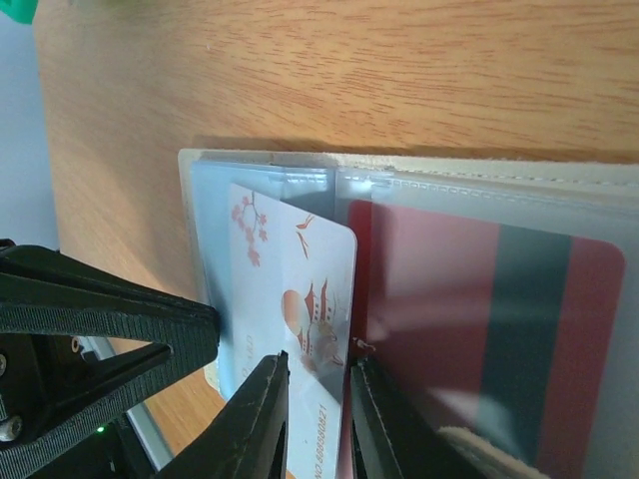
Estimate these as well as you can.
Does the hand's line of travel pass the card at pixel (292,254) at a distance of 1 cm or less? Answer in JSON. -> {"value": false}
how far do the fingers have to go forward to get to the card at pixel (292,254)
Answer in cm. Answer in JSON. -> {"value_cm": 1.9}
